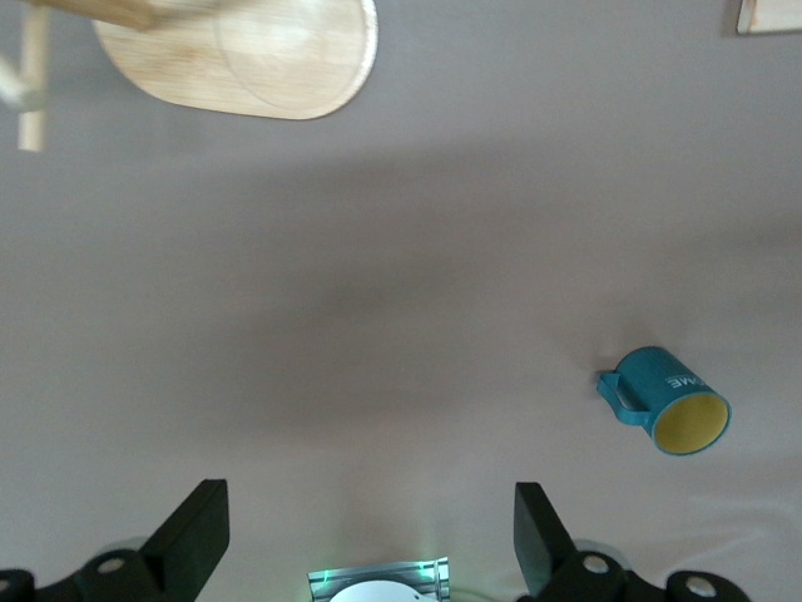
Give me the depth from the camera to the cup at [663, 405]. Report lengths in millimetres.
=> 473 mm
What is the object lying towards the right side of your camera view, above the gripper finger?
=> It is a teal mug with a yellow inside, lying on its side.
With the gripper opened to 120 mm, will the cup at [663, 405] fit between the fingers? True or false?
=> True
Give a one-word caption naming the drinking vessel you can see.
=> Mug
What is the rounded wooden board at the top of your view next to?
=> A light wooden frame or rack
